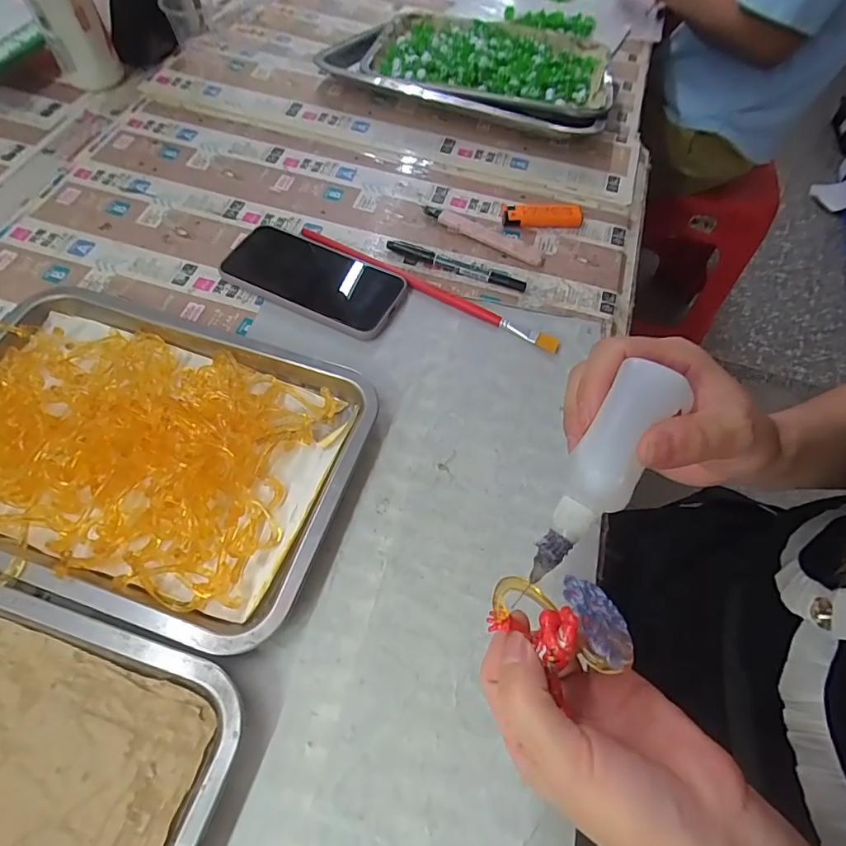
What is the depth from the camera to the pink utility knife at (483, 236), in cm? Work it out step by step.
Edges: (423, 209), (543, 261)
True span across the view: about 12.9 cm
Apparent span = sqrt((543 - 423)^2 + (261 - 209)^2) = 131 px
Focal length: about 490 px
Depth = focal length * true span / apparent span = 490 * 12.9 / 131 = 48.3 cm
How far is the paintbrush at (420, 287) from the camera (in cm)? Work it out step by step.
Edges: (305, 228), (558, 349)
True span across the view: about 25.6 cm
Apparent span = sqrt((558 - 305)^2 + (349 - 228)^2) = 280 px
Depth = focal length * true span / apparent span = 490 * 25.6 / 280 = 44.8 cm
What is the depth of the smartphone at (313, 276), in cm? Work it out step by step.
Edges: (233, 249), (392, 314)
True span across the view: about 15.7 cm
Apparent span = sqrt((392 - 233)^2 + (314 - 249)^2) = 172 px
Depth = focal length * true span / apparent span = 490 * 15.7 / 172 = 44.7 cm
